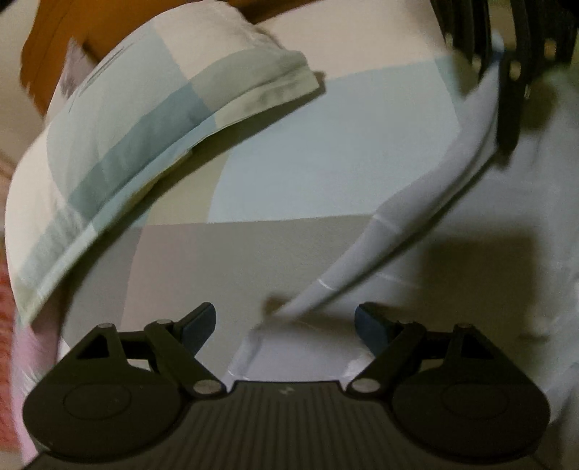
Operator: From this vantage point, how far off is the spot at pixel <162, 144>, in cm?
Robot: 26.1
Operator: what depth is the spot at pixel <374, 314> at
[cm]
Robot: 12.5
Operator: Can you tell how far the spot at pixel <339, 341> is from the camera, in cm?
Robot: 16.7
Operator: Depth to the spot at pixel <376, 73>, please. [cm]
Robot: 22.6
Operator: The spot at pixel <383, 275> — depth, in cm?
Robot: 16.7
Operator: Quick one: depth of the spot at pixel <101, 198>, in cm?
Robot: 28.4
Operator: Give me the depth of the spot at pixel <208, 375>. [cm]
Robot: 6.3
